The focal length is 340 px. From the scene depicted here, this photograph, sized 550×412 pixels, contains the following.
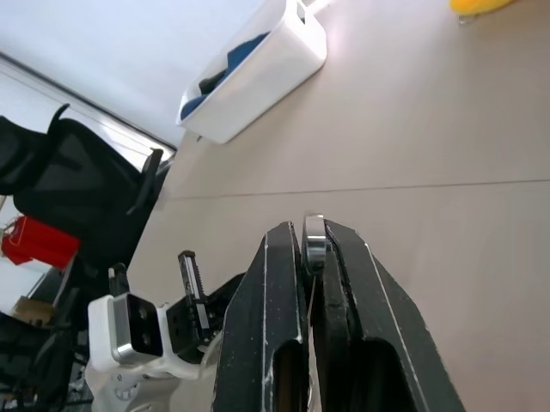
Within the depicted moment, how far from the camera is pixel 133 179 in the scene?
3.531 feet

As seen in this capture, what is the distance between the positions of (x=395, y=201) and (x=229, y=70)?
341 millimetres

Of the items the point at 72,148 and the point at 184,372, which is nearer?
the point at 184,372

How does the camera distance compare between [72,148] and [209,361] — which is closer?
[209,361]

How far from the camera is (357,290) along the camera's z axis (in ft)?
0.212

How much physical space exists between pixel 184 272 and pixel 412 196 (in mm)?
187

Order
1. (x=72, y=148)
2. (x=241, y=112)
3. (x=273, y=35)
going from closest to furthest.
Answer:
1. (x=273, y=35)
2. (x=241, y=112)
3. (x=72, y=148)

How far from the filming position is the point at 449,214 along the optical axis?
0.772ft

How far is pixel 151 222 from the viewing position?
730 mm

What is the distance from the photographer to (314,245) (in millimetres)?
70

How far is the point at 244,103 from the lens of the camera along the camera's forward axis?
0.490m

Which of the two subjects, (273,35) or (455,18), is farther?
(273,35)

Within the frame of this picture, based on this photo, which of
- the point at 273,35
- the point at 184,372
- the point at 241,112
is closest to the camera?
the point at 184,372

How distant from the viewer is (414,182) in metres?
0.267

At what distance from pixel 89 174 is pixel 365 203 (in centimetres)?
99.6

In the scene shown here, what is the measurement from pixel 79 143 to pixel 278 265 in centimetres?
110.4

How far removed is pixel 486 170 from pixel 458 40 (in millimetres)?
136

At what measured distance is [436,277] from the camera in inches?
8.83

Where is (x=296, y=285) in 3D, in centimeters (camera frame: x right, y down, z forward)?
(0.5, 1.5, 6.7)

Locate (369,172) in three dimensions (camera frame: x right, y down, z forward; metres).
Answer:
(0.088, -0.030, 0.305)

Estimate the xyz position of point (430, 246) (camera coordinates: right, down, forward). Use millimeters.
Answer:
(111, 28, 235)

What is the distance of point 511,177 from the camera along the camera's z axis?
8.47 inches
